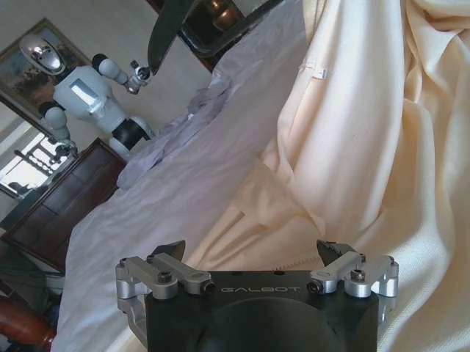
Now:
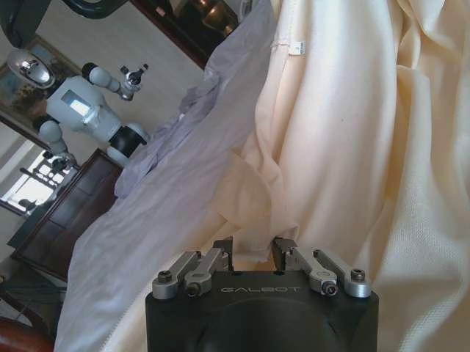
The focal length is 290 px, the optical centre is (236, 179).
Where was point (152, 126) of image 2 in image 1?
[154, 121]
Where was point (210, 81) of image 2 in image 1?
[220, 85]
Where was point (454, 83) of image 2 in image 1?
[447, 119]
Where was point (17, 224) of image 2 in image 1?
[10, 206]
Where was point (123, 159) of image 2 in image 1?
[125, 151]
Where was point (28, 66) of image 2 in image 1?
[40, 51]
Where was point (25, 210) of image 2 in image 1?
[17, 193]
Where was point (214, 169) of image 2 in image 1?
[226, 170]
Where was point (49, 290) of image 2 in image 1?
[37, 274]
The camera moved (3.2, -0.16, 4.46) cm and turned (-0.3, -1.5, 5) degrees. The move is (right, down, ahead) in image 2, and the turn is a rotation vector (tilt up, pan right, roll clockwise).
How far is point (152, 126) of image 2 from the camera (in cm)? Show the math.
Same point in image 1: (154, 121)
Lens distortion: small
Without the rotation = (154, 121) rotated by (0.3, 1.5, -5) degrees = (157, 127)
Disparity in x = 157 - 152 = 5 px, too small to triangulate
Estimated depth ≈ 337.1 cm
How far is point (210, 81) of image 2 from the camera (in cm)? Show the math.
Same point in image 1: (220, 85)
Lens distortion: small
Without the rotation = (220, 85) rotated by (0.3, 1.5, -5) degrees = (219, 85)
Disparity in x = 219 - 210 = 9 px, too small to triangulate
Estimated depth ≈ 103.1 cm
